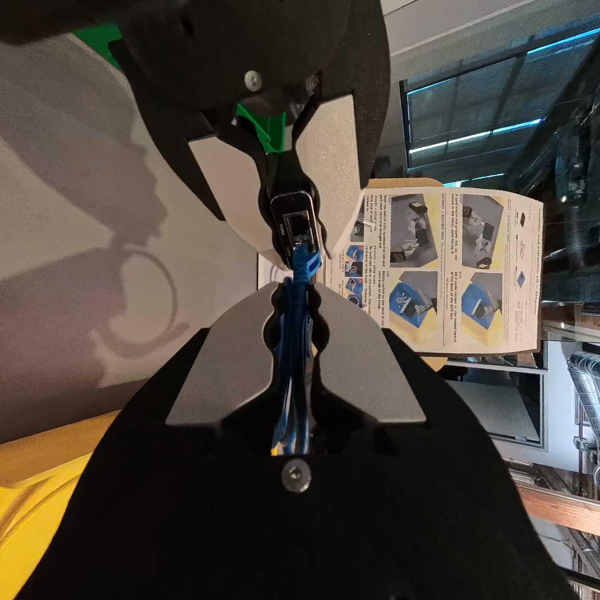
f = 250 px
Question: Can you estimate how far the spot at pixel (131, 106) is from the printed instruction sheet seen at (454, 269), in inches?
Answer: Roughly 19.9 in in a straight line.

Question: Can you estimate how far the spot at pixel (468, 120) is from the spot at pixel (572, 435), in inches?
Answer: Roughly 184.2 in in a straight line.

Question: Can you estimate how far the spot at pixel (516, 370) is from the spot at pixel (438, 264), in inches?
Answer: Roughly 150.6 in in a straight line.

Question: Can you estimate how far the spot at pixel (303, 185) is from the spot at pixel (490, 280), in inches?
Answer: Roughly 17.7 in in a straight line.

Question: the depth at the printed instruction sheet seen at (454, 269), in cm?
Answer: Its depth is about 43.0 cm.

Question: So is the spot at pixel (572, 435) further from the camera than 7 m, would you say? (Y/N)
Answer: N.

